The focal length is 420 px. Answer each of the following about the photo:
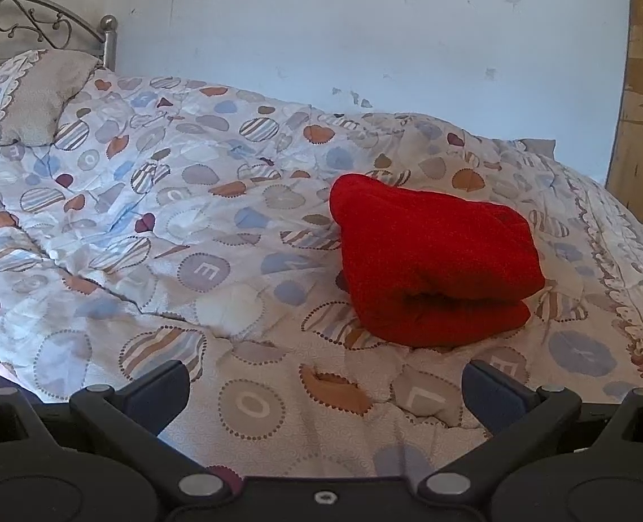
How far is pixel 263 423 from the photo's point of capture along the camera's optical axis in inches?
10.94

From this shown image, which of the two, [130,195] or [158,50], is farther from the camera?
[158,50]

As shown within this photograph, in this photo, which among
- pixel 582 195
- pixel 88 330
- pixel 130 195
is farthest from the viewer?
pixel 582 195

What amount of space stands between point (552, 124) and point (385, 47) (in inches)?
29.50

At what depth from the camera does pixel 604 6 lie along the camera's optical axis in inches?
48.03

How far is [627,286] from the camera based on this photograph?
0.481 metres

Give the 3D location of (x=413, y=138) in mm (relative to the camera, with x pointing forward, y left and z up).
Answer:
(816, -185, 246)

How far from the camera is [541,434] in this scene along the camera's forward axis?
0.072 metres

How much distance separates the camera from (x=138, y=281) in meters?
0.417

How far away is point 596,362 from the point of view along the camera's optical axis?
324 millimetres

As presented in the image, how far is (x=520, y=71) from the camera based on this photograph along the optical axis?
4.692 feet

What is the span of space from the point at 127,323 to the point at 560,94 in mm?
1730

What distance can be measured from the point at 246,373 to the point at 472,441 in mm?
177

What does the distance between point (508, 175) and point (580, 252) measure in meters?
0.261

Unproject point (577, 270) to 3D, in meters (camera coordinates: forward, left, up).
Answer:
(0.528, -0.366, -0.013)

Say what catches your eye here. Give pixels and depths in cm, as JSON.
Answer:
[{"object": "white wall", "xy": [377, 14], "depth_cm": 145.2}, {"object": "pillow", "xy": [33, 99], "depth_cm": 71.0}, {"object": "red garment", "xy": [434, 268], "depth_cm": 33.2}, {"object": "patterned quilt", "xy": [186, 234], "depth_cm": 52.8}]

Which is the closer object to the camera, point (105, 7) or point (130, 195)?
point (130, 195)

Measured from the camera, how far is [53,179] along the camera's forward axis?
69.1 centimetres
